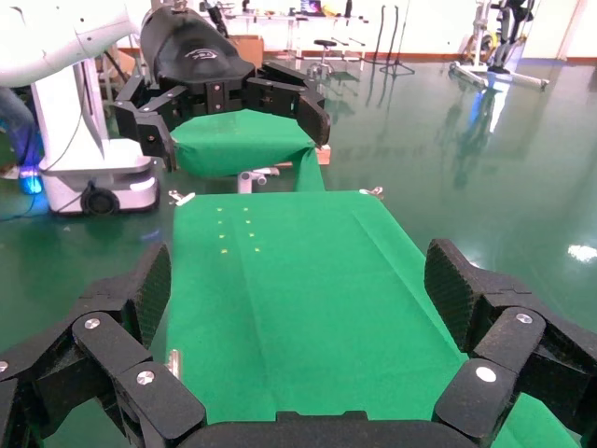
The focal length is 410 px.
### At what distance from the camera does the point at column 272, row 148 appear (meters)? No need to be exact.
1.56 meters or so.

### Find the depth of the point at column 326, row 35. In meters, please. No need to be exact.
It's roughly 4.64 meters from the lens.

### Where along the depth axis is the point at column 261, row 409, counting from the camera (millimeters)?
Estimated at 579 millimeters.

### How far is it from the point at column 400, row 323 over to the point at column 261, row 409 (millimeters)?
About 297 millimeters.

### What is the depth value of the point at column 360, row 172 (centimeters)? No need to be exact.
It's 252 centimeters away.

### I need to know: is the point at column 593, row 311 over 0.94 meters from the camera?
yes

